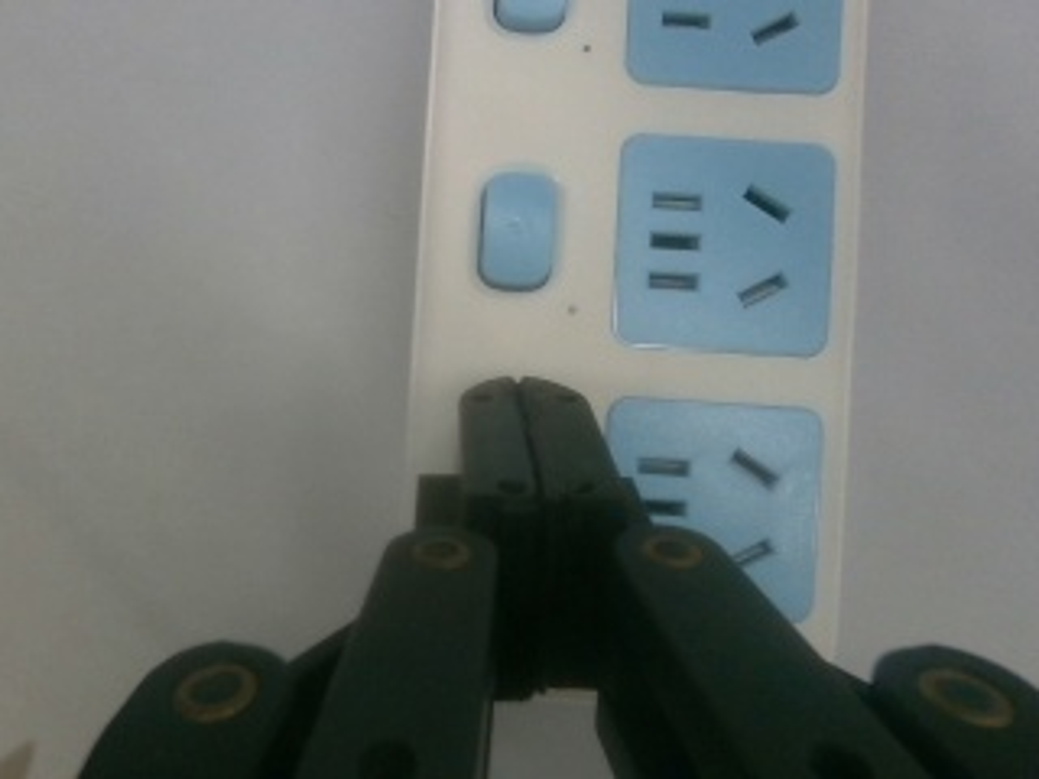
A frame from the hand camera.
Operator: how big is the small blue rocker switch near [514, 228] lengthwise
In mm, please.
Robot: That's around 19 mm.
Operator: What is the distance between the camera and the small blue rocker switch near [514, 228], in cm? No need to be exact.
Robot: Looks like 11 cm.
